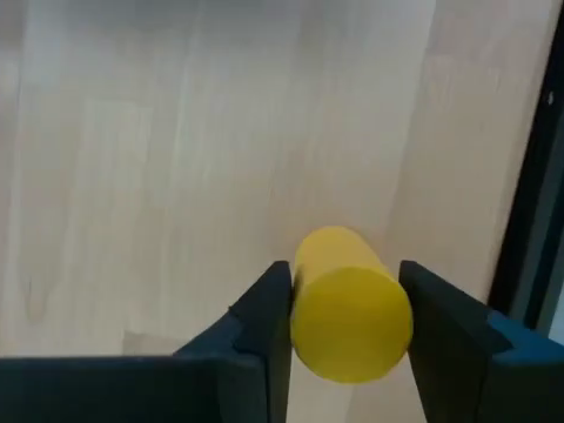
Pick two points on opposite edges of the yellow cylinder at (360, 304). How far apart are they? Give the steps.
Actual size ≈ 2.6 cm
Endpoints: (294, 304), (409, 304)
Size in the image = 409 − 294 = 115 px
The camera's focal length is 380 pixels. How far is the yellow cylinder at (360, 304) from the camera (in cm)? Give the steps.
Depth = focal length × actual size ÷ size in the image = 380 × 2.6 ÷ 115 = 8.6 cm
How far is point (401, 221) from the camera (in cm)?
17.3
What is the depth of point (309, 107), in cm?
16.4
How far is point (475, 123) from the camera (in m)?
0.173
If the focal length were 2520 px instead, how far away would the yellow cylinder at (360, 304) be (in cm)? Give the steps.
Depth = focal length × actual size ÷ size in the image = 2520 × 2.6 ÷ 115 = 57.0 cm
